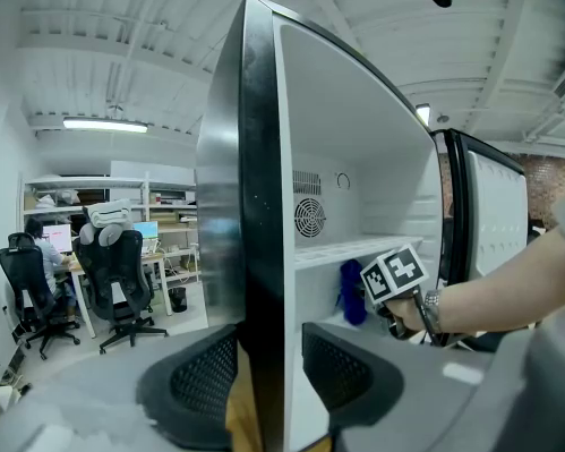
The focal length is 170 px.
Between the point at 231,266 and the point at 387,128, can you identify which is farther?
the point at 387,128

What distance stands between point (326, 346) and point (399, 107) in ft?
0.94

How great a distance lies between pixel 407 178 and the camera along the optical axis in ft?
1.09

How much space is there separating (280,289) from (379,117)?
10.90 inches

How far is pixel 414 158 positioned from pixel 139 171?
419.2 centimetres

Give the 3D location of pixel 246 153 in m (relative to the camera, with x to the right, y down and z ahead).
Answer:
(-0.020, -0.041, 0.090)

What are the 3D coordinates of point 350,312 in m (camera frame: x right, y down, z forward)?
(0.165, 0.203, 0.369)

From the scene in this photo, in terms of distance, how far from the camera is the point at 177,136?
9.287 feet

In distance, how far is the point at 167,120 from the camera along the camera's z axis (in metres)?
2.40

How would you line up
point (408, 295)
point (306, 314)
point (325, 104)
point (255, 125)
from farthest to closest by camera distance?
point (306, 314) > point (408, 295) > point (325, 104) > point (255, 125)

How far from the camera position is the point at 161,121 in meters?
2.38

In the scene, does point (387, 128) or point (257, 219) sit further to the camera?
point (387, 128)

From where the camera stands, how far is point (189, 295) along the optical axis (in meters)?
2.35

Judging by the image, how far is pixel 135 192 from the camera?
2.65 m

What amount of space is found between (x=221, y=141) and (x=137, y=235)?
138.1cm

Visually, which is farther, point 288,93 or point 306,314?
point 306,314

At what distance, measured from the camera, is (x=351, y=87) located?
16.3 cm

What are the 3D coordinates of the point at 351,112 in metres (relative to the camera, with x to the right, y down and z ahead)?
(0.098, -0.158, 0.211)

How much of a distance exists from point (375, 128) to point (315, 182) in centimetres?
16.4

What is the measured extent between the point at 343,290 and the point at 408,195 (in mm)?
266

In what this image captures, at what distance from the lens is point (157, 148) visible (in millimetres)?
2813

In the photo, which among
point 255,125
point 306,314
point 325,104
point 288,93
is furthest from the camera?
point 306,314

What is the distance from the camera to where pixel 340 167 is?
411 millimetres
